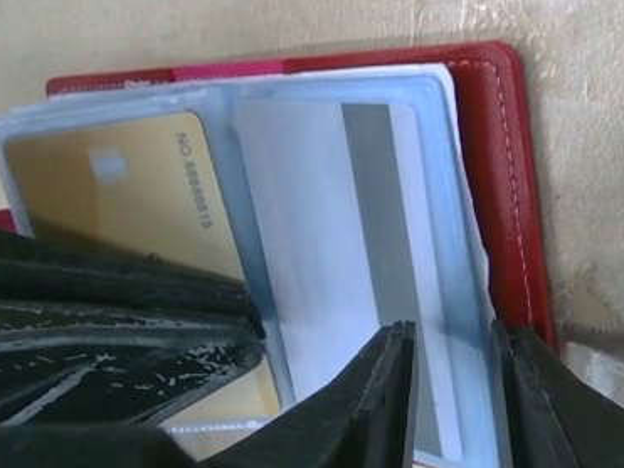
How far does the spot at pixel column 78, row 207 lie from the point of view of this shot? 203 mm
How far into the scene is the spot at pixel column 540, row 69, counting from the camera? 132 mm
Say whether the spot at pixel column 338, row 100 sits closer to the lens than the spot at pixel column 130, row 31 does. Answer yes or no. yes
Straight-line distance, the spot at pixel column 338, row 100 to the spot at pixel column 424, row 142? 22 mm
